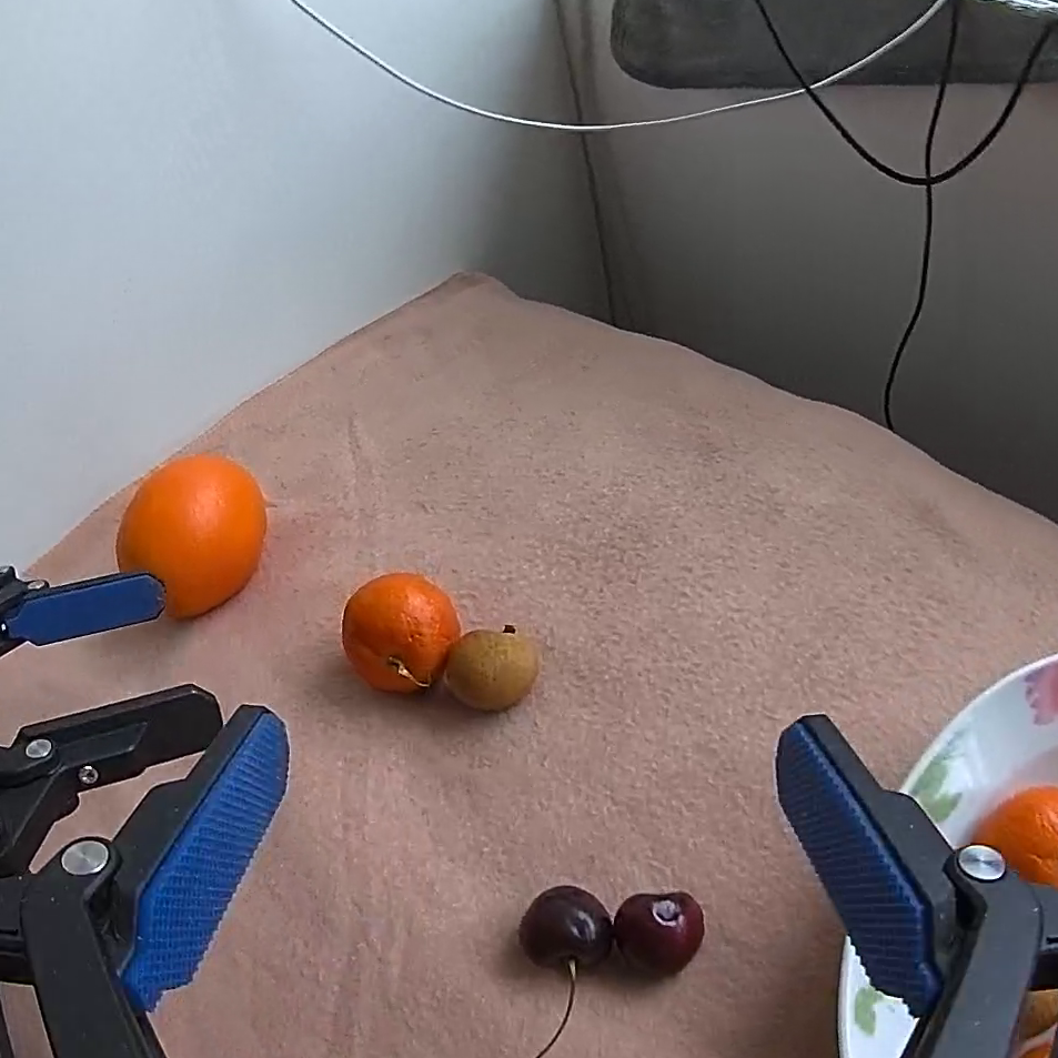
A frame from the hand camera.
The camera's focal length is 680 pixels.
Which fits the blank to make this false, closer to or farther from: 'the small orange fruit at [198, 516] is ___ the camera than the dark cherry at [661, 931]'?
Closer to.
Asked to hand over the right-hand one of the two as seen in the picture, which would you give, the dark cherry at [661, 931] or the small orange fruit at [198, 516]?
The dark cherry.
Answer false or true: the small orange fruit at [198, 516] is to the right of the dark cherry at [661, 931].
False.
Trimming the picture strip by strip from its top, does the small orange fruit at [198, 516] survive longer than the dark cherry at [661, 931]?
No.
